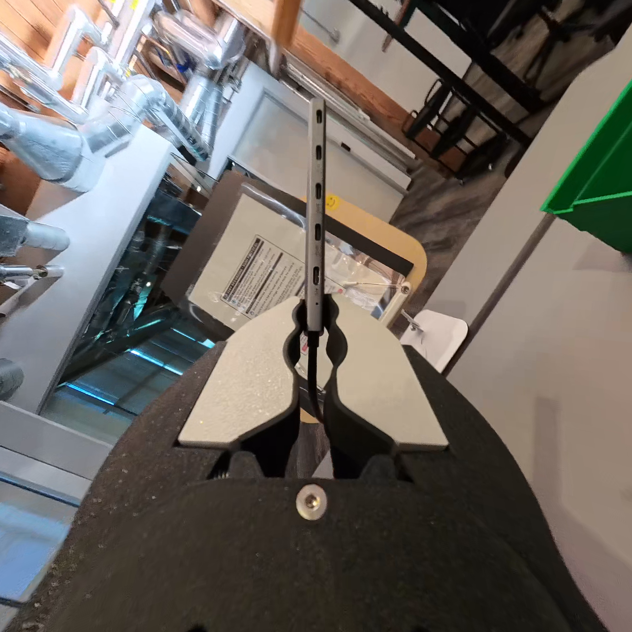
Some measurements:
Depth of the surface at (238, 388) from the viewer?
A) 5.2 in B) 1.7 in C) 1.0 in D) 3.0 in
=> D
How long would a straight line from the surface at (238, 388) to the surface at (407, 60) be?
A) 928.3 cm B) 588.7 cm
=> B
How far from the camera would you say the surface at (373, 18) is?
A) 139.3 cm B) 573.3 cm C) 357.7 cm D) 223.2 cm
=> A
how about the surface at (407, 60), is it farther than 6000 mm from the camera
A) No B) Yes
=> A
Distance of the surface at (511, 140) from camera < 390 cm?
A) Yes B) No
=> A
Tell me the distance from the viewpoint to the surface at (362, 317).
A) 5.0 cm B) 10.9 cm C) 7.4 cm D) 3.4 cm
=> B
